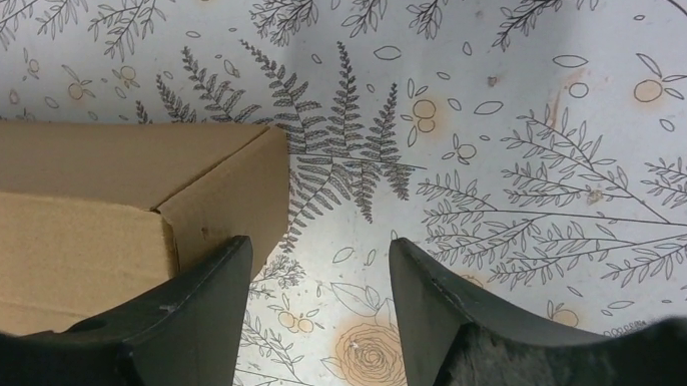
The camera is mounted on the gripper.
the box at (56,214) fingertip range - 8.0 cm
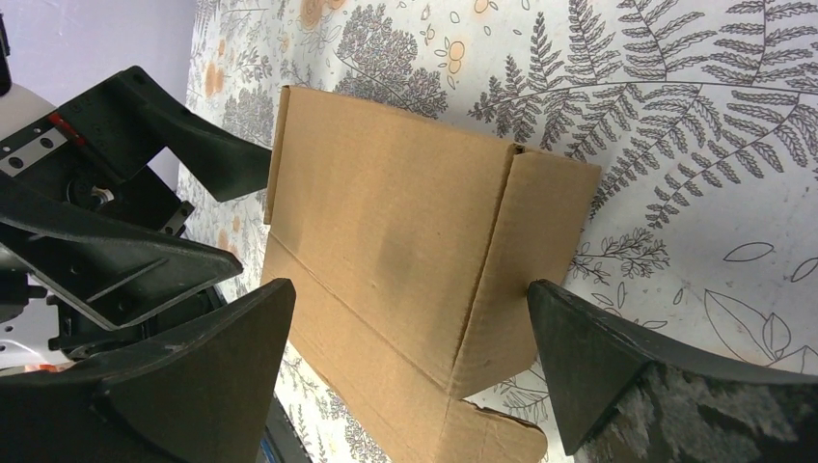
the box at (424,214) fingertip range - 2.7 cm
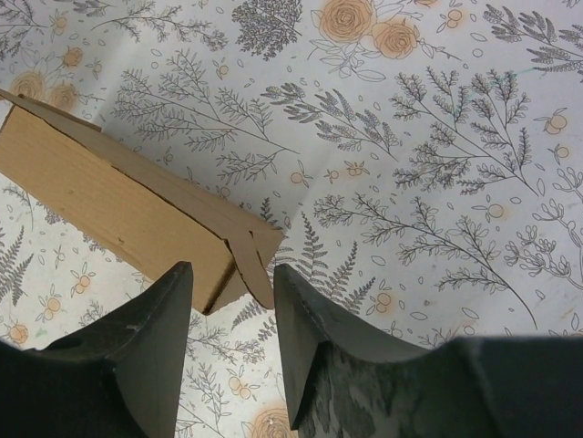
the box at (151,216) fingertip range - 8.7 cm
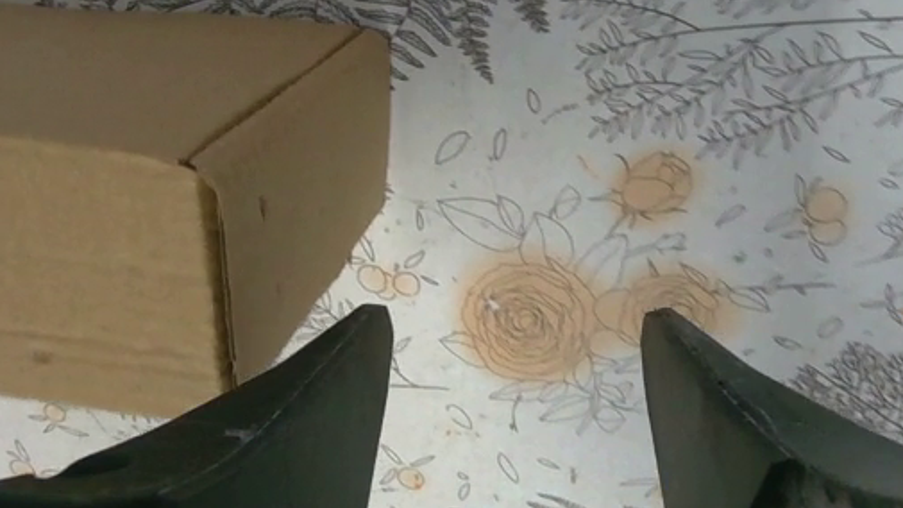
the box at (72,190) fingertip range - 8.0 cm
